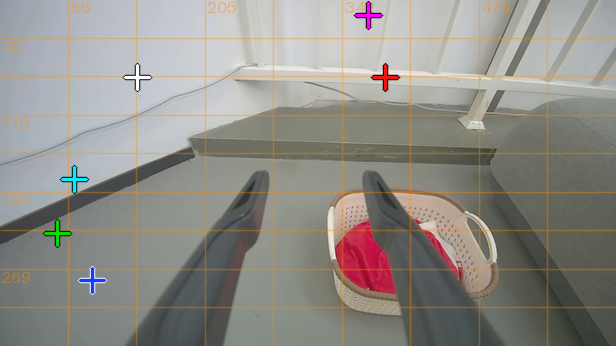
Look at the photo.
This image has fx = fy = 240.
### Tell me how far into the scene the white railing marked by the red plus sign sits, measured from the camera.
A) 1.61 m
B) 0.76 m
B) 0.76 m

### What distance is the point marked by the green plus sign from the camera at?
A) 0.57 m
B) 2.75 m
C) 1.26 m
A) 0.57 m

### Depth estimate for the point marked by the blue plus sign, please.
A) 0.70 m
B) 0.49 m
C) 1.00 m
B) 0.49 m

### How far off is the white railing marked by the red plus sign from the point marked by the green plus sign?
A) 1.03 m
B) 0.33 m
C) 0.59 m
A) 1.03 m

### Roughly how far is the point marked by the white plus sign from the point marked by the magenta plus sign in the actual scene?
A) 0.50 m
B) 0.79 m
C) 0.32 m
B) 0.79 m

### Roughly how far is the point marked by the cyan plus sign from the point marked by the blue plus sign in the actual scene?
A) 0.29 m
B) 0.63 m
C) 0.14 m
A) 0.29 m

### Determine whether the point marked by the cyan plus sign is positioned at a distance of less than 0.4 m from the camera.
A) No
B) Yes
A) No

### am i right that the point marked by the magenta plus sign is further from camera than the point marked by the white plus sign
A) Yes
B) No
A) Yes

